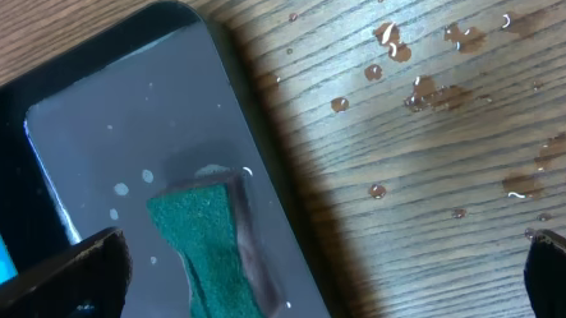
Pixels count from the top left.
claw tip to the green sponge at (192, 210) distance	0.180 metres
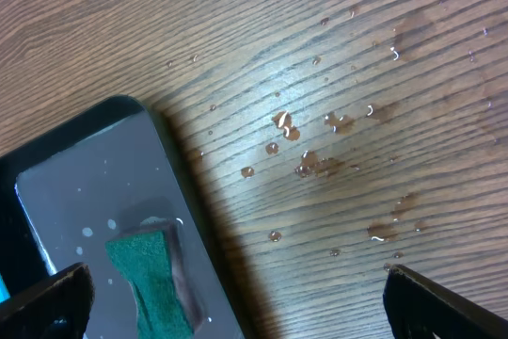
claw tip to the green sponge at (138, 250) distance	0.160 metres
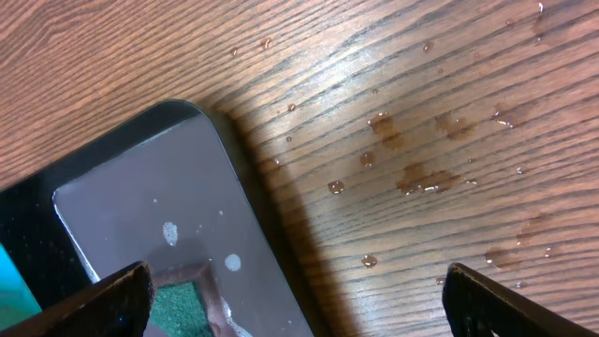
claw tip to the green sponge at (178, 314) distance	0.156 metres
